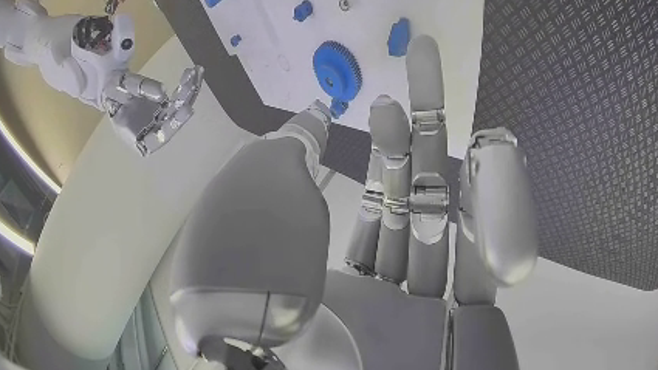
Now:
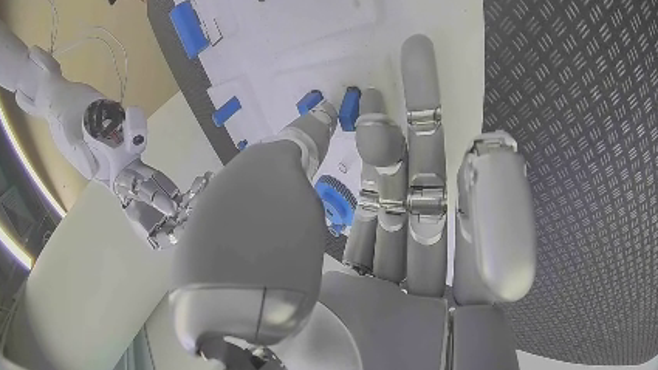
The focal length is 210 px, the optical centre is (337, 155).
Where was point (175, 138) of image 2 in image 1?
[167, 87]
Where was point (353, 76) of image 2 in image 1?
out of view
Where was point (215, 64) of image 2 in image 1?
out of view
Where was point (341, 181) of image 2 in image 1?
[341, 42]
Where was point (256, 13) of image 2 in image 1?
out of view
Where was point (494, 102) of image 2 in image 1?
out of view
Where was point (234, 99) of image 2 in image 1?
out of view
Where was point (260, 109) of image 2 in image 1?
out of view
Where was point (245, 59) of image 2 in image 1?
out of view
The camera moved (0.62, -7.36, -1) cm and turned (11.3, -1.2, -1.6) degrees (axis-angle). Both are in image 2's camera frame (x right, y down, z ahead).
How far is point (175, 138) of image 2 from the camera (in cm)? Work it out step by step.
Match in image 1: (167, 87)
Lens distortion: too large to triangulate
Depth by eye ~ 118.3 cm
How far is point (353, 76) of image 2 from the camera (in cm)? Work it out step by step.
Match in image 1: out of view, so can't triangulate
Depth by eye ~ 12.9 cm
